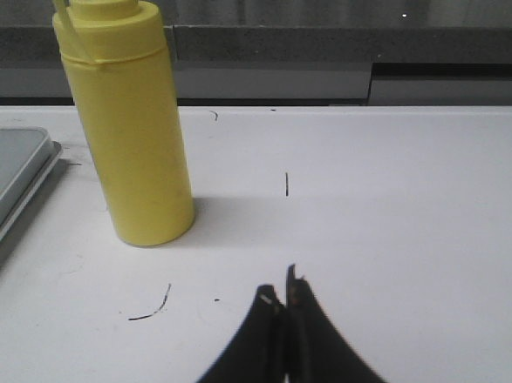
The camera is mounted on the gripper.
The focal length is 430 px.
Prompt: How far is it from the fingertips to the bottle?
Response: 19.1 cm

